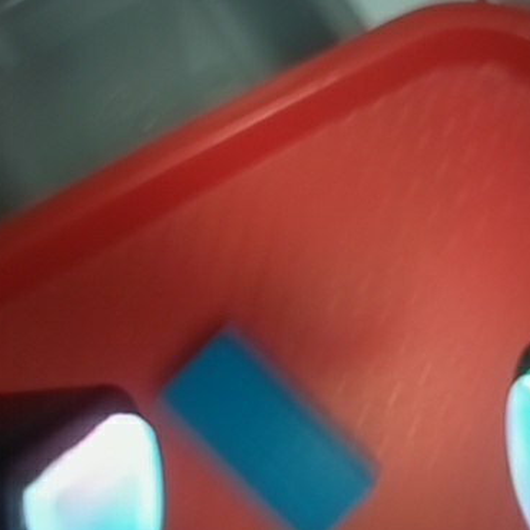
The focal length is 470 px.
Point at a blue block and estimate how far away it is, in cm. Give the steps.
Position in the image: (281, 447)
Endpoints: (193, 359), (346, 512)
Span in the image = √((346 - 193)² + (512 - 359)²) = 216 px
True span ≈ 6.4 cm
Distance = focal length · true span / span in the image = 470 · 6.4 / 216 = 13.9 cm
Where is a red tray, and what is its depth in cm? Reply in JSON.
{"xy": [450, 191], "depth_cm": 15.4}
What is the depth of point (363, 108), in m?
0.15
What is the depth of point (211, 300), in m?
0.14
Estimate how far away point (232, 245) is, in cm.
14.4
